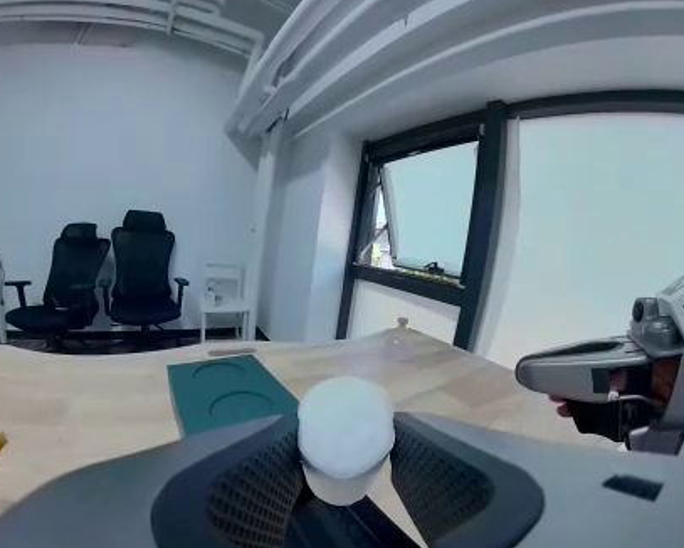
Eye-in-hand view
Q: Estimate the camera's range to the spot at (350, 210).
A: Around 1.750 m.
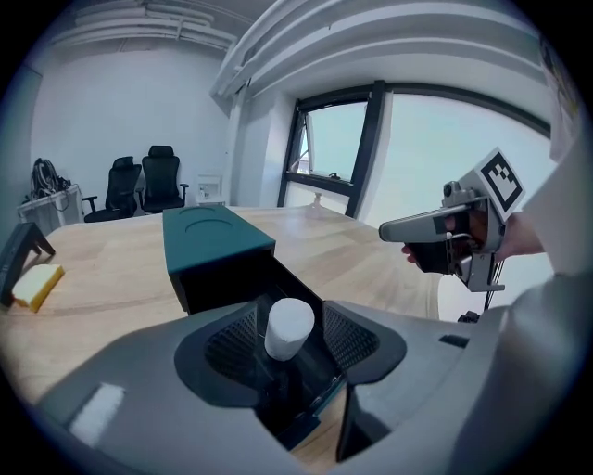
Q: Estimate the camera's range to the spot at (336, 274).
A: Around 0.282 m.
